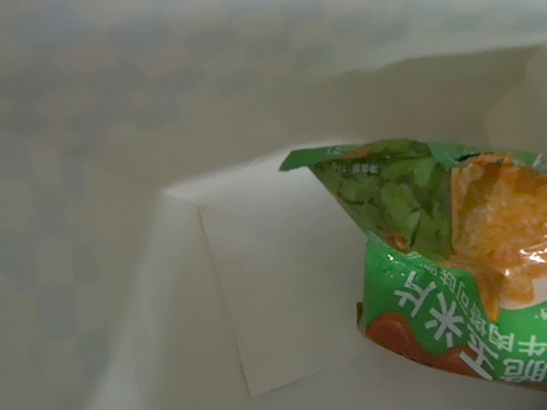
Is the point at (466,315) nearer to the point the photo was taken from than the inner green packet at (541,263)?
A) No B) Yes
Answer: A
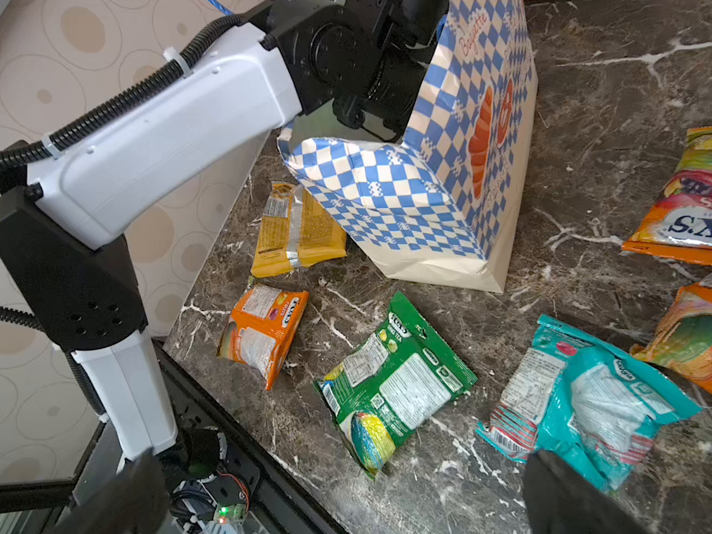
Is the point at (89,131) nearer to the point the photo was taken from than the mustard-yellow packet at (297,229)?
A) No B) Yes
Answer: B
